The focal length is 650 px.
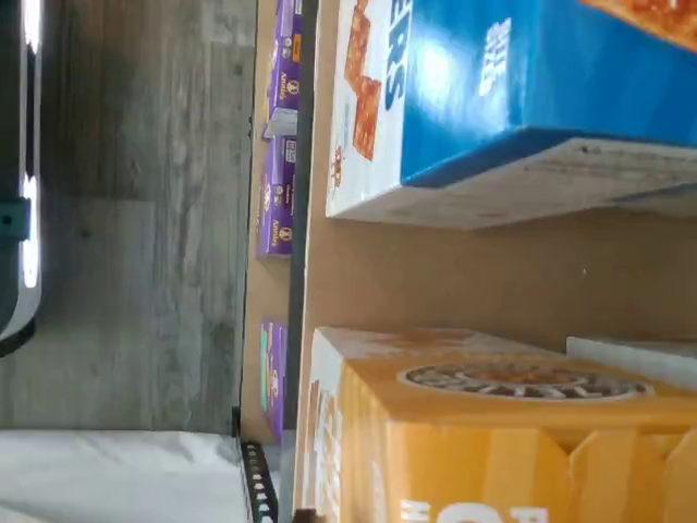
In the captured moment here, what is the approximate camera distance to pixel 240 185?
1043 mm

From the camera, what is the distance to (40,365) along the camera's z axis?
97.9cm

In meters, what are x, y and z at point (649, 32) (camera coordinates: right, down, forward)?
(0.048, -0.040, 0.110)

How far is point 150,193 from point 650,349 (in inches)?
34.24

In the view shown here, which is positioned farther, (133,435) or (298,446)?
(133,435)

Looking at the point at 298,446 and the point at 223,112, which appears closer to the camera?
the point at 298,446

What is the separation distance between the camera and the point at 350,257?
1.054ft

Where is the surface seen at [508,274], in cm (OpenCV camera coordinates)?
(7.8, 0.0, 33.9)

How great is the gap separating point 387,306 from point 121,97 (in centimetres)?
82.5

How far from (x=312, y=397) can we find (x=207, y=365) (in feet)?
2.519

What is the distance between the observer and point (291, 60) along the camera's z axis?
776 mm

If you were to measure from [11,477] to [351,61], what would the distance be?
0.897 meters

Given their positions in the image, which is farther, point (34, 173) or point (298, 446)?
point (34, 173)

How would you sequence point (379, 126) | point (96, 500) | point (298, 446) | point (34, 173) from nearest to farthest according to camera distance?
point (379, 126) → point (298, 446) → point (34, 173) → point (96, 500)

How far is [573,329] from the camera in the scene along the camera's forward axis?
1.142ft

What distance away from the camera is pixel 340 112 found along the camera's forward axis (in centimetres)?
28.8

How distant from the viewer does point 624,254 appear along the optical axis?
0.354 m

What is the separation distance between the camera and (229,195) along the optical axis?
1.039 metres

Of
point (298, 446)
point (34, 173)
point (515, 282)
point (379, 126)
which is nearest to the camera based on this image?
point (379, 126)

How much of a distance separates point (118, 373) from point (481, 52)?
0.970 m

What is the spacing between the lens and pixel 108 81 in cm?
100.0

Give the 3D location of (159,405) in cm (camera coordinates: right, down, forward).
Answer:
(-30.5, 20.4, 101.5)

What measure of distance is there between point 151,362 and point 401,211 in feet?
2.743
